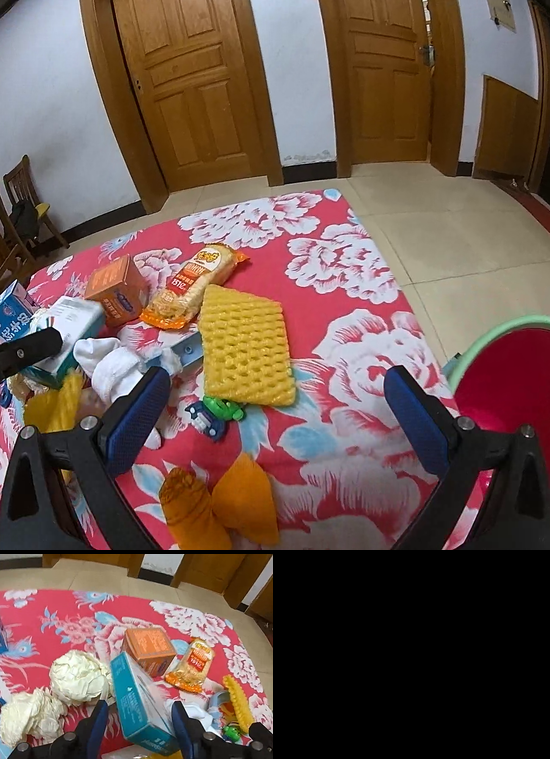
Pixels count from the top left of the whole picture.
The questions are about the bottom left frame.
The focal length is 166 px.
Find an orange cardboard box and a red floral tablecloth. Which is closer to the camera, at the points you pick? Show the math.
Orange cardboard box: pixel (149, 649), depth ≈ 17.4 cm
Red floral tablecloth: pixel (56, 612), depth ≈ 22.9 cm
Depths: 17.4 < 22.9
Closer: orange cardboard box
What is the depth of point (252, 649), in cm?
141.2
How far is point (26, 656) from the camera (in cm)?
17.3
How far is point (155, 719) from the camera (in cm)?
9.4
